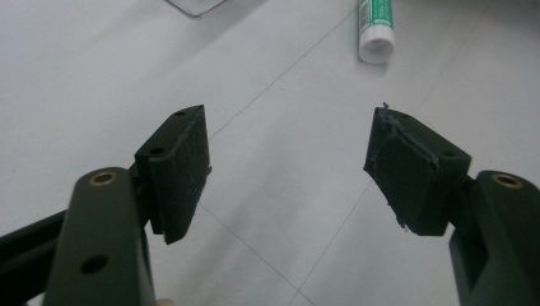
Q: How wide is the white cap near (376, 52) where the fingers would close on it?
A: About 2.4 centimetres, judging by the image.
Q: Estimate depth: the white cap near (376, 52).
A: About 21.0 centimetres from the camera.
